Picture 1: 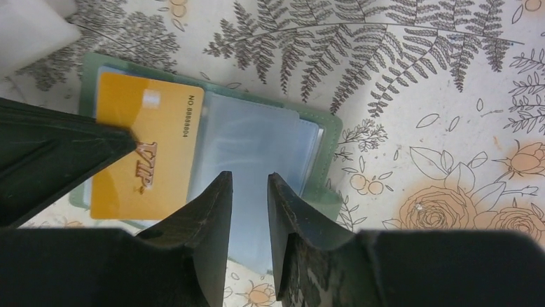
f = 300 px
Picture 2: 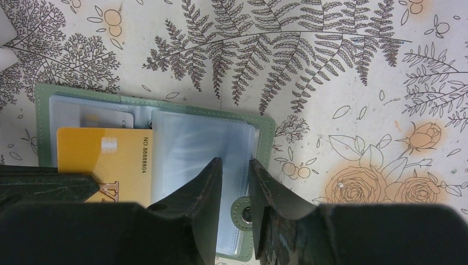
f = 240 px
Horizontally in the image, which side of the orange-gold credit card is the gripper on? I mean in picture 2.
Right.
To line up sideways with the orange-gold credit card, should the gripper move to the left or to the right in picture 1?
Left.
